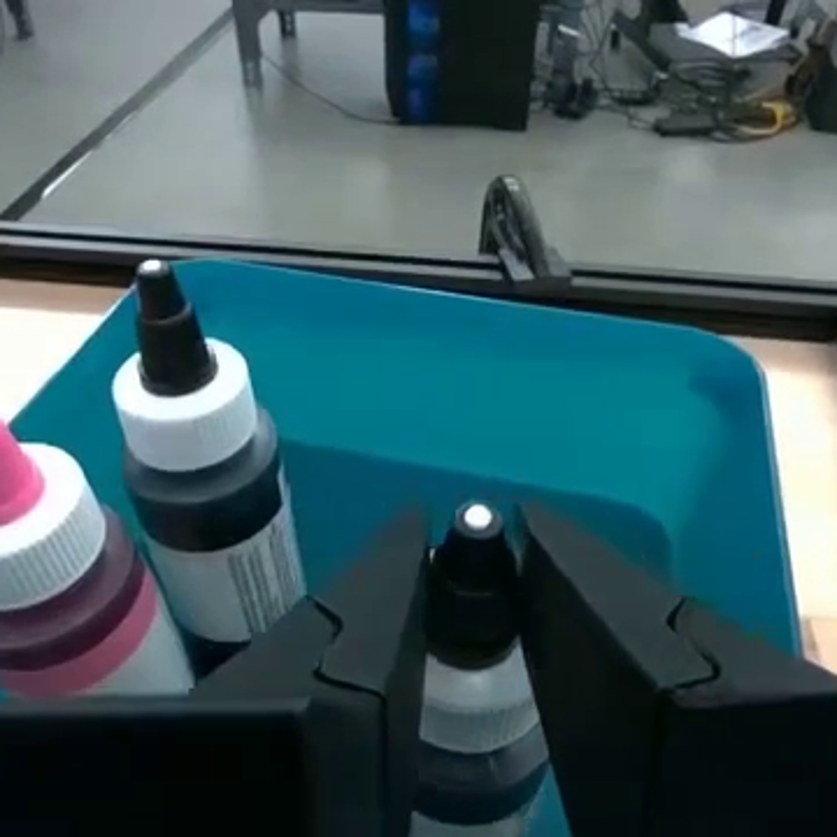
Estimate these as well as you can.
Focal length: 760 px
Gripper needs to go left or right to reach the bottle at (54, 605)?
Answer:
left
how much further forward from the jaw tips to the bottle at (54, 605)
In mm, please.
Answer:
15 mm
Which vertical adjustment, up or down in the camera picture, aims the jaws straight at the bottle at (54, 605)?
Answer:
down
